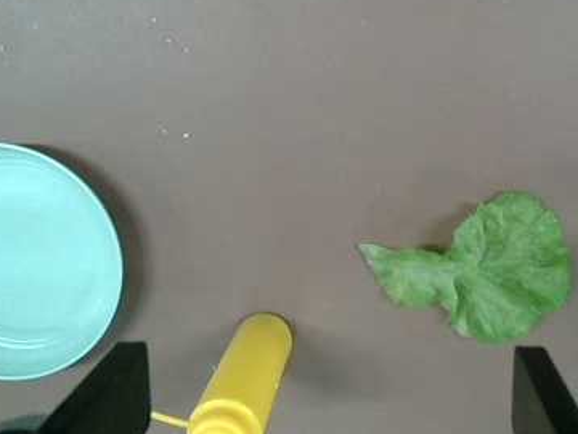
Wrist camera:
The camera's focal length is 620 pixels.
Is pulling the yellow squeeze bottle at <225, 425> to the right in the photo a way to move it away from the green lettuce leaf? No
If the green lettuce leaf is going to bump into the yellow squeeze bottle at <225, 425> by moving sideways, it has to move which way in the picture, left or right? Left
